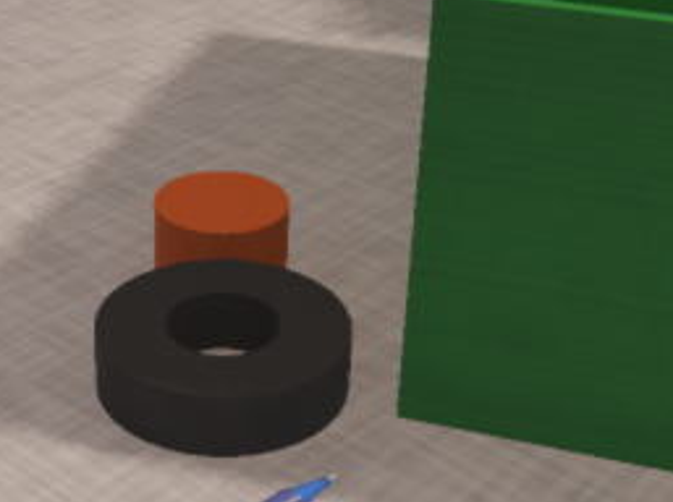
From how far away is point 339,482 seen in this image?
37.6 cm

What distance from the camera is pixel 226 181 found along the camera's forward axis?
1.510 ft

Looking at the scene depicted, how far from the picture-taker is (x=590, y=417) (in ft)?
1.267

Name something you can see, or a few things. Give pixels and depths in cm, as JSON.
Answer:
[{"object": "cylinder", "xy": [221, 218], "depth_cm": 43.9}]

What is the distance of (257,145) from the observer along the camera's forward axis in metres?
0.547

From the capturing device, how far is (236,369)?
38.4 cm

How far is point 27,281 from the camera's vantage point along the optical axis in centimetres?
45.4

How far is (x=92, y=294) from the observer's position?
449mm

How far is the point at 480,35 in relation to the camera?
34.5 centimetres
